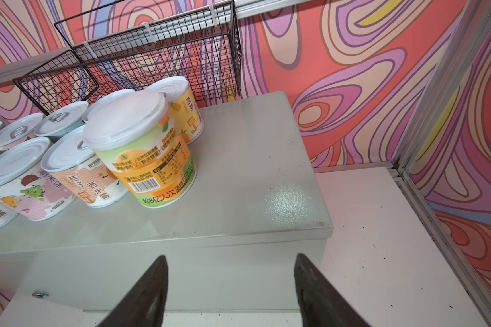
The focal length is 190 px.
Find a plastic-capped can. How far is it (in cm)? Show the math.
Position in the image: (70, 161)
Edge pixels: (58, 140), (104, 206)
Size in the image = sqrt((104 - 58)^2 + (206 - 140)^2) = 80 px
Actual size: about 8.7 cm
Depth = focal length * actual size / size in the image = 190 * 8.7 / 80 = 20.7 cm
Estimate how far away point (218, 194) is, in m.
0.195
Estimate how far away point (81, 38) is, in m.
0.453
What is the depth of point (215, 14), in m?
0.354
